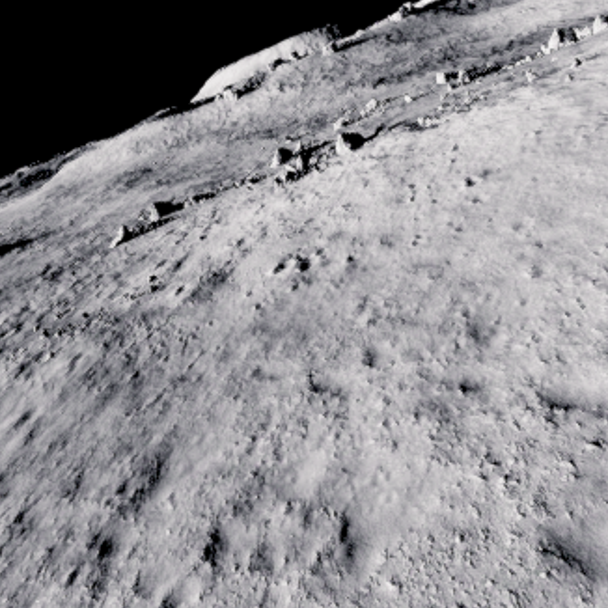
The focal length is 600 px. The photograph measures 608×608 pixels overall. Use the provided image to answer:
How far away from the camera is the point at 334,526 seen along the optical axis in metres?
7.78

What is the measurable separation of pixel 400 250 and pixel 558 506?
28.5ft

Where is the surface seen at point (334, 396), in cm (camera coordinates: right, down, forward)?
(49, 148, 1033)

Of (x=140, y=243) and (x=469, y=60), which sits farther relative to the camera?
(x=469, y=60)

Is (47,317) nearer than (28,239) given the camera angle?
Yes

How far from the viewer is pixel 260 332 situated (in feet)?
46.4

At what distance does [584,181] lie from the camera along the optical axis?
42.3ft

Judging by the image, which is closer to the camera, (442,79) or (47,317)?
(47,317)

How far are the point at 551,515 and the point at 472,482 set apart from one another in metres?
1.01

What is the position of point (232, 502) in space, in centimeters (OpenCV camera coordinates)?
(-107, 281, 904)

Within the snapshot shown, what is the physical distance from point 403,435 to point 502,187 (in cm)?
873

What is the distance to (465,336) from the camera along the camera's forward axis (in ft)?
33.2

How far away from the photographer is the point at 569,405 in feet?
25.5

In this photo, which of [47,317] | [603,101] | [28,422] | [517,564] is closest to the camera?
[517,564]

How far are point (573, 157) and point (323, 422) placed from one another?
9292mm

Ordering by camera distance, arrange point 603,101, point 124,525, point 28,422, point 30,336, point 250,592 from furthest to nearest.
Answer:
point 30,336 > point 603,101 > point 28,422 > point 124,525 > point 250,592

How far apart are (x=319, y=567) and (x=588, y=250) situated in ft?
23.0

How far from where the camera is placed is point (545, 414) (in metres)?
7.82

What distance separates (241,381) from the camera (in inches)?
485

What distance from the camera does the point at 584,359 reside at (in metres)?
8.34

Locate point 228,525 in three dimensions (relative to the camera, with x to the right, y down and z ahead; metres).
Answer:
(-1.07, 2.98, 8.65)

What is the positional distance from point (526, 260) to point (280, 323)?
221 inches

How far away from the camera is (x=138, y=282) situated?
991 inches
